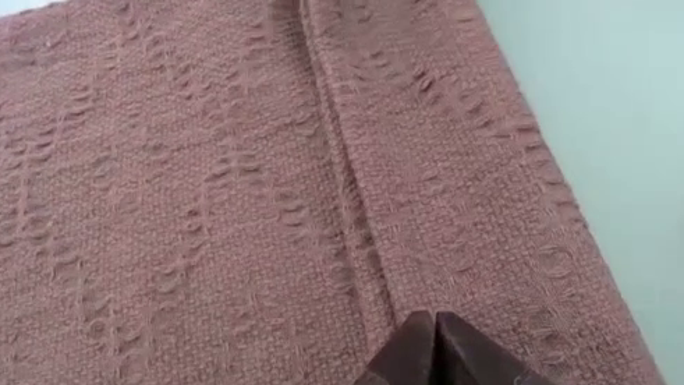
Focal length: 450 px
Input: The towel at (194, 209), relative to the gripper: left side or right side?
Output: Should be left.
Input: What is the depth value of the towel at (194, 209)? (in inches)
Output: Approximately 5.8 inches.
